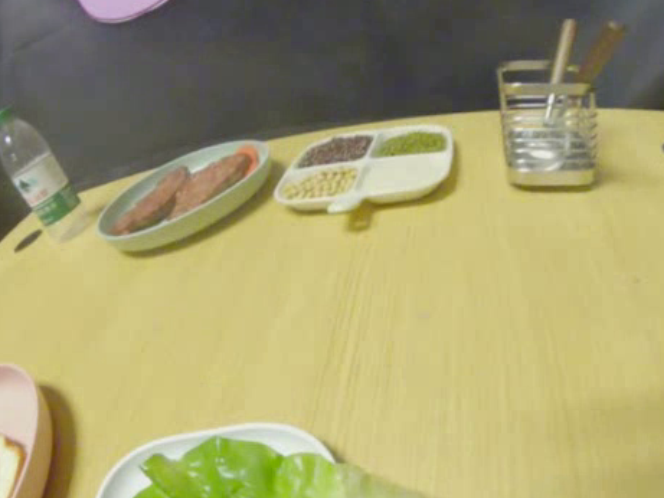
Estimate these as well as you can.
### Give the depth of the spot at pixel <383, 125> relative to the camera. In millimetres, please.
~605 mm.

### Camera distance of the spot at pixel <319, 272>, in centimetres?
~35.3 cm.

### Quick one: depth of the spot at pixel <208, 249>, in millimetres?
~434 mm.

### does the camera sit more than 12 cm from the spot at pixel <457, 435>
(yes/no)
Yes.

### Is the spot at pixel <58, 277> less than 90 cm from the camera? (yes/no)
Yes.

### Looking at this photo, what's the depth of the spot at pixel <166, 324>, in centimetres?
~35.0 cm.

